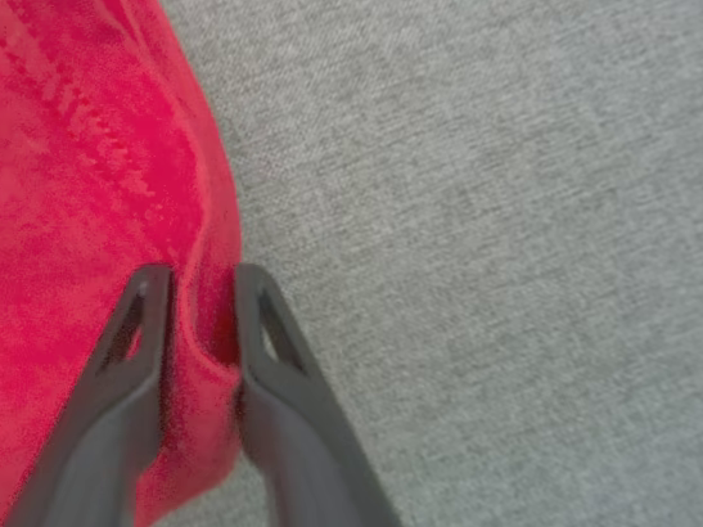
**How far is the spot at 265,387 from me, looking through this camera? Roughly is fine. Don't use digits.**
eight centimetres

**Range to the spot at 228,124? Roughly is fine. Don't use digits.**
twelve centimetres

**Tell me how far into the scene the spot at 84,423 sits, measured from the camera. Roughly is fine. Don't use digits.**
seven centimetres

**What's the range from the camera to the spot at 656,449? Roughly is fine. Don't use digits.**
thirteen centimetres

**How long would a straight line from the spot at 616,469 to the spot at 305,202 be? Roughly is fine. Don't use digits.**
seven centimetres

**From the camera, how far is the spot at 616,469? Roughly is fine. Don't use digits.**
thirteen centimetres

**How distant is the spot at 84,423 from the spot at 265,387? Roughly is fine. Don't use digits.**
two centimetres

